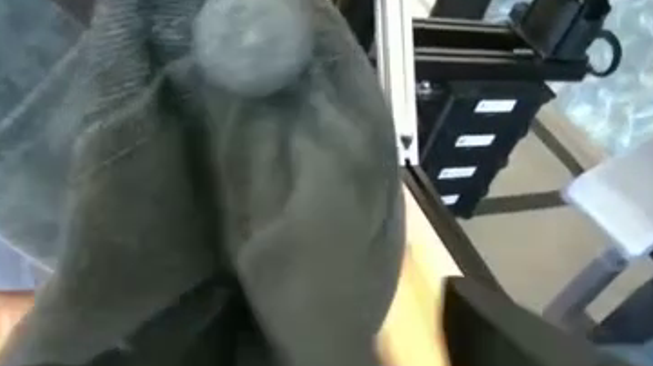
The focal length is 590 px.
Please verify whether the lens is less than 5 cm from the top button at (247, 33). No
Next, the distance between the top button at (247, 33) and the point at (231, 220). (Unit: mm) 30 mm
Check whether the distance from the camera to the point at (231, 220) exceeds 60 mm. Yes
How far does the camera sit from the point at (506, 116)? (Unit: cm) 61.5 cm
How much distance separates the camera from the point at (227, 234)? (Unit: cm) 9.7 cm
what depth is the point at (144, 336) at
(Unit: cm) 7.5 cm
